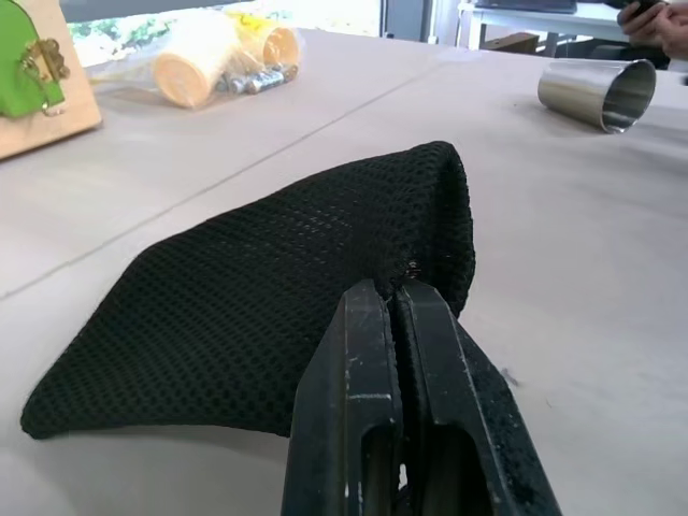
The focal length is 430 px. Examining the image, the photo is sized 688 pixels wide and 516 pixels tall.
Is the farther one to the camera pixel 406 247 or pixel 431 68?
pixel 431 68

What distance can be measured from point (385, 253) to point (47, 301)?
0.612ft

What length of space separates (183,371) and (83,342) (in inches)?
2.36

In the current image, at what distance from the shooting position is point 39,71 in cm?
31.7

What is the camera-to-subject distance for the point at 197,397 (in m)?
0.12

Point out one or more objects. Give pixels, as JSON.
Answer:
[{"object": "mesh fabric", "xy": [247, 313]}]

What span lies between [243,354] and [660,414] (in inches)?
5.74

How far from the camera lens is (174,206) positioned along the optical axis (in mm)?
269

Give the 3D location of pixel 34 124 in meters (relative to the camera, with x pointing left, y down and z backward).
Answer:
(0.245, -0.107, -0.331)

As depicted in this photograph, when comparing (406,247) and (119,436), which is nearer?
(406,247)

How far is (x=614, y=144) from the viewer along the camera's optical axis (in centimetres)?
34.5

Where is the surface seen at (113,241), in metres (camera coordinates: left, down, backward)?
(0.133, -0.010, -0.242)

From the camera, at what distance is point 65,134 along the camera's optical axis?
350 millimetres

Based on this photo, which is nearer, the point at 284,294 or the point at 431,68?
the point at 284,294

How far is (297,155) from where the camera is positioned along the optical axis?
13.02 inches

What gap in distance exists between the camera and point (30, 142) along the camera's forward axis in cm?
33.6

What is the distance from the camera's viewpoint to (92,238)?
0.24 meters
